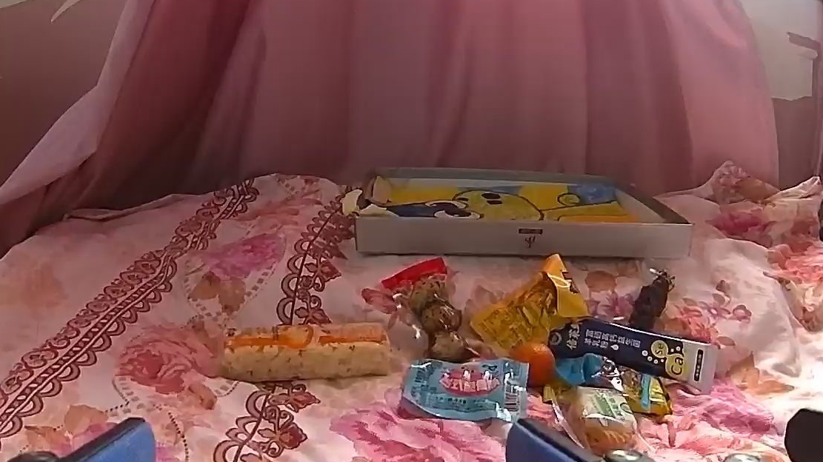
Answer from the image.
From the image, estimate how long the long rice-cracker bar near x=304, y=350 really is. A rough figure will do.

0.13 metres

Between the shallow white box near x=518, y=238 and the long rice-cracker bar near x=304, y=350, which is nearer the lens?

the long rice-cracker bar

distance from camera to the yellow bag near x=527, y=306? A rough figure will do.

0.45 metres

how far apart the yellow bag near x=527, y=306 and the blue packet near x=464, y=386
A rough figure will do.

0.11 metres

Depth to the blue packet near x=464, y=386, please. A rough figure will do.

0.39 metres

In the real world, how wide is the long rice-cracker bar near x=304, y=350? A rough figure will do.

0.04 metres

